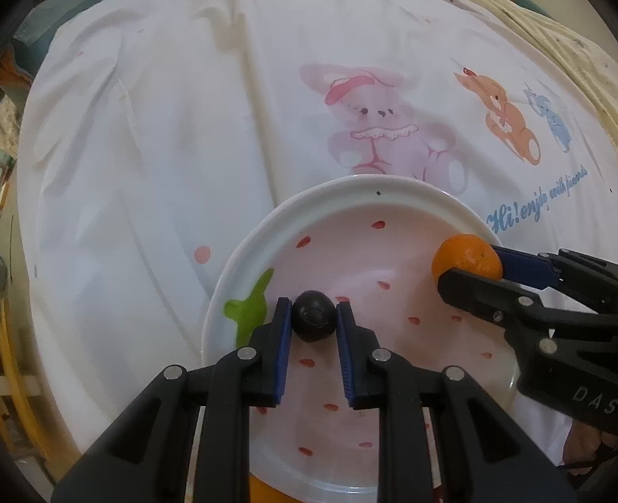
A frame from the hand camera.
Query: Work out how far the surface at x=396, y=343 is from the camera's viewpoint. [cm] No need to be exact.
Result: 13 cm
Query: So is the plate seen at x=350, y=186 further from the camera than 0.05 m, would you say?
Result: yep
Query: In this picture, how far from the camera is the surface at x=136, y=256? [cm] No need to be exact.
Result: 12 cm
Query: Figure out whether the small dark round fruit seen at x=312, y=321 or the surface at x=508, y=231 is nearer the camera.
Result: the small dark round fruit seen at x=312, y=321
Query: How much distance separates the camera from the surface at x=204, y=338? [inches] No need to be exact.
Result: 4 in
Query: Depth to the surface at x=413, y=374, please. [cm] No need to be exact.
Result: 7 cm
